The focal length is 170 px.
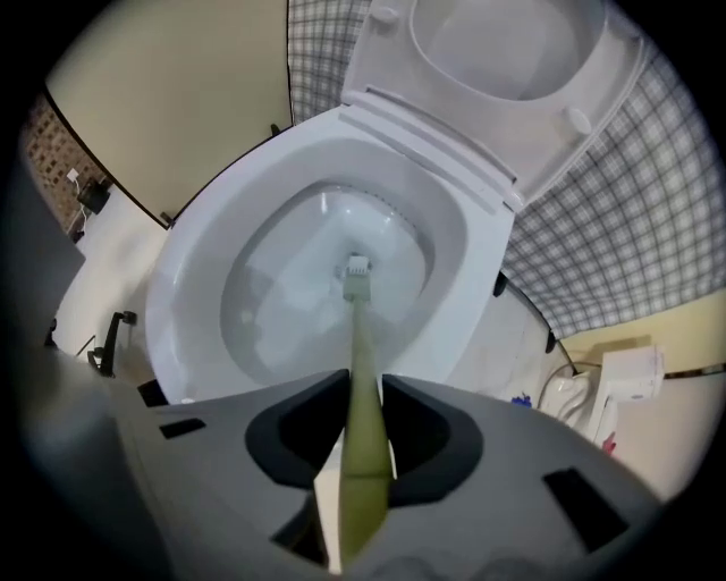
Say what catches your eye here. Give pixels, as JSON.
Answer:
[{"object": "handle", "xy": [364, 385]}]

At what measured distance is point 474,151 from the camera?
19.7 cm

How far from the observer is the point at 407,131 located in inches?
8.23

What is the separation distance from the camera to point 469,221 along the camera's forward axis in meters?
0.197

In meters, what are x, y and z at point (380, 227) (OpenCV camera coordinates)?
(0.036, -0.130, 0.354)

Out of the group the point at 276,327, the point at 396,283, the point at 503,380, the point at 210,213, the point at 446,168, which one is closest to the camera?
the point at 210,213

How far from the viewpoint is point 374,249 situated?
387 mm

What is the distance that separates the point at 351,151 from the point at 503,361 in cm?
92.9

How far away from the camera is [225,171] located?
0.154 metres

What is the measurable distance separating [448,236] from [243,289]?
0.334 metres

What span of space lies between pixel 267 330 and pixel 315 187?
0.876 ft

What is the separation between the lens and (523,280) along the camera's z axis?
1.966ft

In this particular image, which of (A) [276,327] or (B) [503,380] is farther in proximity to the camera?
(B) [503,380]

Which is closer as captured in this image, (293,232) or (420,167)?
(420,167)

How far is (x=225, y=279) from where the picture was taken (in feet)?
0.614

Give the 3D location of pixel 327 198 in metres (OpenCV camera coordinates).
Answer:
(-0.074, -0.182, 0.318)

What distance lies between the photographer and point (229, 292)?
0.704 ft

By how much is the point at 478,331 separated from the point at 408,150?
700 mm
